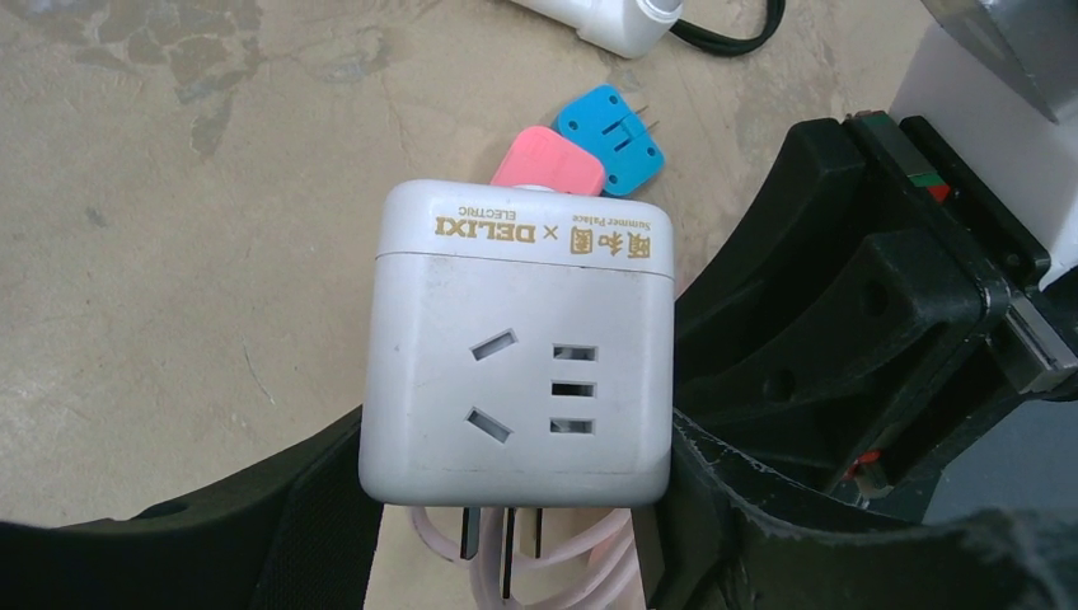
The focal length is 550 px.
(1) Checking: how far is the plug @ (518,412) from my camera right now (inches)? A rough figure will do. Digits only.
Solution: 4
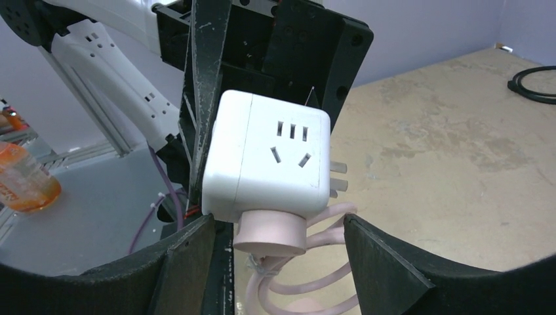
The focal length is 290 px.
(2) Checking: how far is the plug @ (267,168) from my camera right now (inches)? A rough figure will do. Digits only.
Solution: 5
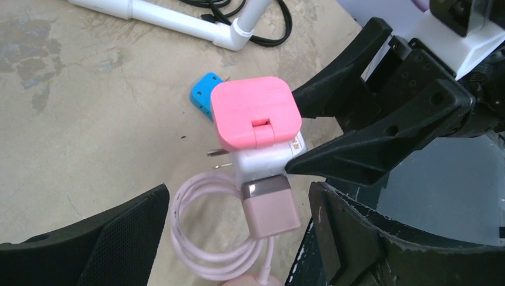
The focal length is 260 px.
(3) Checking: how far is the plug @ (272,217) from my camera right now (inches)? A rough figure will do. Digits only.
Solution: 8
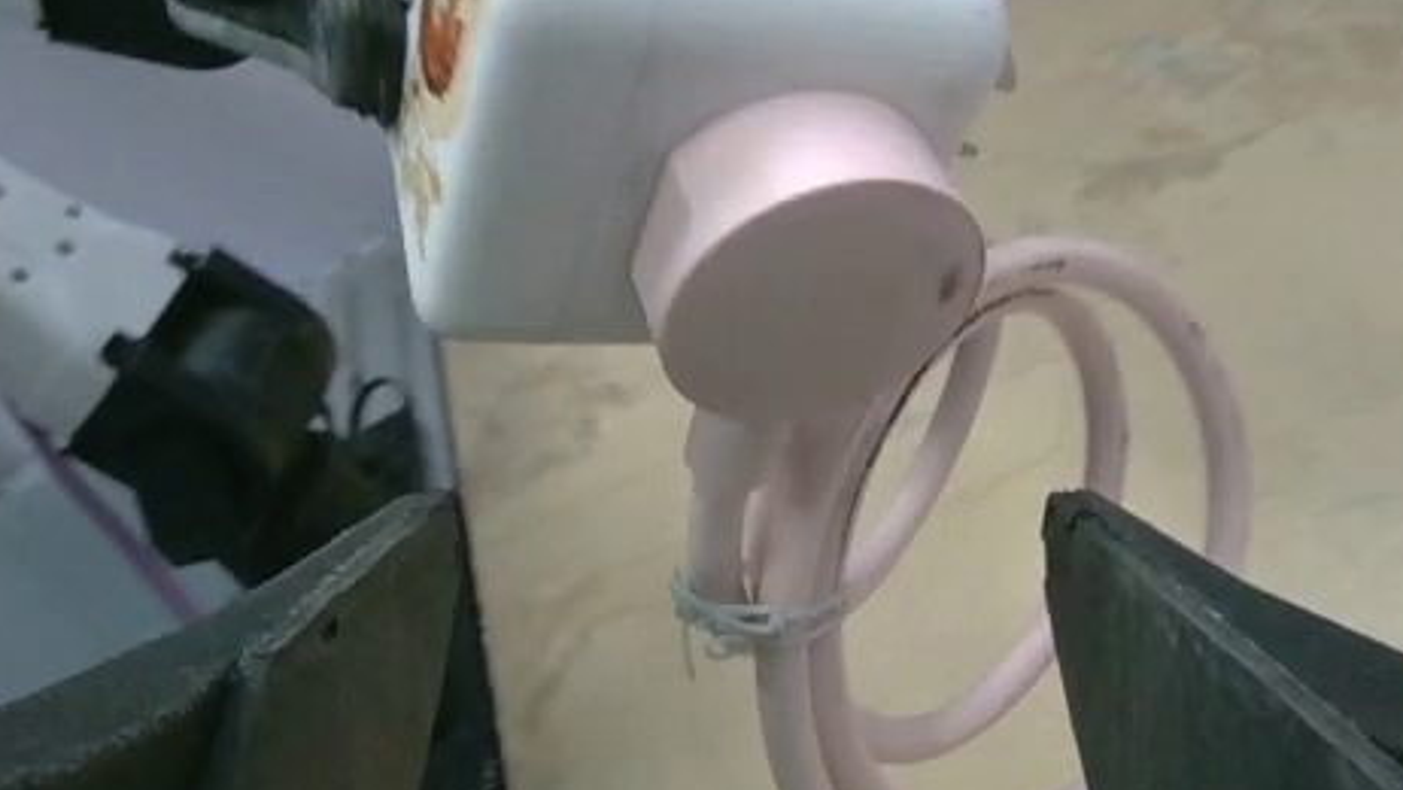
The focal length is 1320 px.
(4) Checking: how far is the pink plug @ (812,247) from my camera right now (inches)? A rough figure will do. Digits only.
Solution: 5
